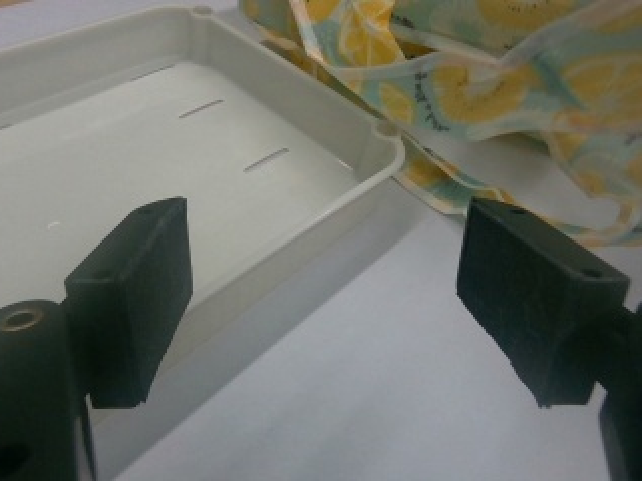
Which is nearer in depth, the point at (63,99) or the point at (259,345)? the point at (259,345)
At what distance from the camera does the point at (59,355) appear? 2.4 inches
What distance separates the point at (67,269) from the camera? 7.8 inches
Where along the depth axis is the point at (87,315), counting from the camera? 2.8 inches
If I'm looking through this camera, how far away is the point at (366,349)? 7.8 inches
